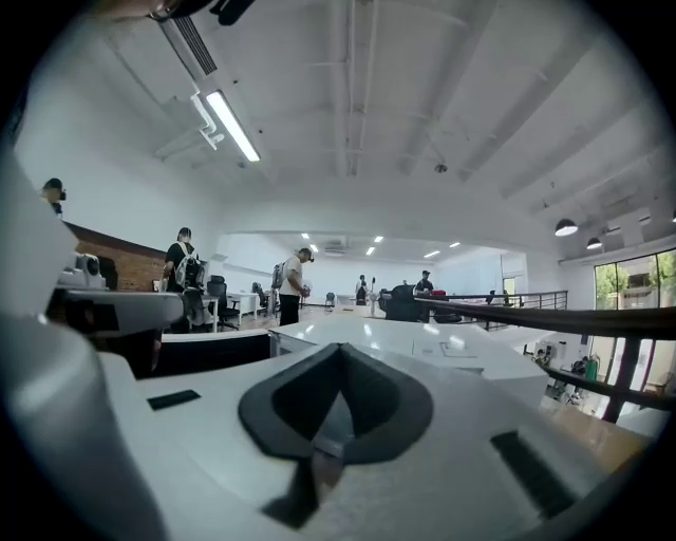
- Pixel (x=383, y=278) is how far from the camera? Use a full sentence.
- The distance from the camera to pixel (x=383, y=278) is 5.23 m.
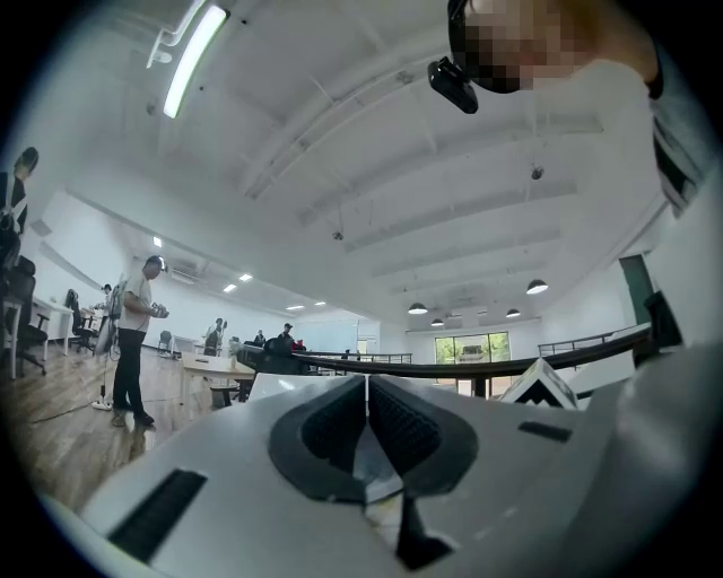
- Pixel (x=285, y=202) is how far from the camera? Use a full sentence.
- The distance from the camera to pixel (x=285, y=202) is 2.85 m.
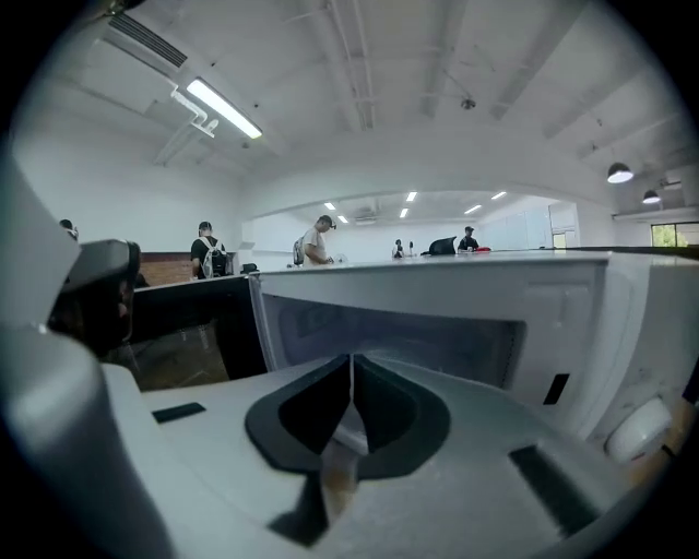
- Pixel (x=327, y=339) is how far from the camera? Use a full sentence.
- The distance from the camera to pixel (x=327, y=339) is 0.36 m.
